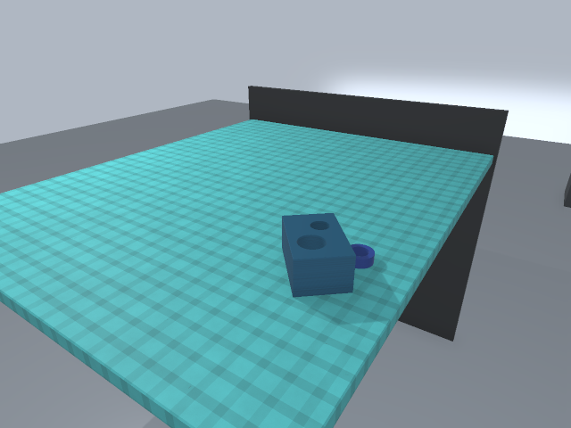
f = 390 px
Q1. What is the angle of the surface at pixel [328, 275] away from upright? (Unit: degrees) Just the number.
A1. 0

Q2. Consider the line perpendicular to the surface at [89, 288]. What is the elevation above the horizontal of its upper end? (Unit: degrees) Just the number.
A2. 90

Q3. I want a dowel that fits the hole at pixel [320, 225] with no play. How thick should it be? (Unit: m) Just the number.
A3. 0.033

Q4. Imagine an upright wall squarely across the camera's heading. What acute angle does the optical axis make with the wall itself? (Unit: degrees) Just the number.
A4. 64

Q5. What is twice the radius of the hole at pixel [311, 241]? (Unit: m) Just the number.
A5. 0.046

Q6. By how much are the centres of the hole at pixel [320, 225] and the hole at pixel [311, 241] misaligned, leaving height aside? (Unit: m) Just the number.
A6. 0.058

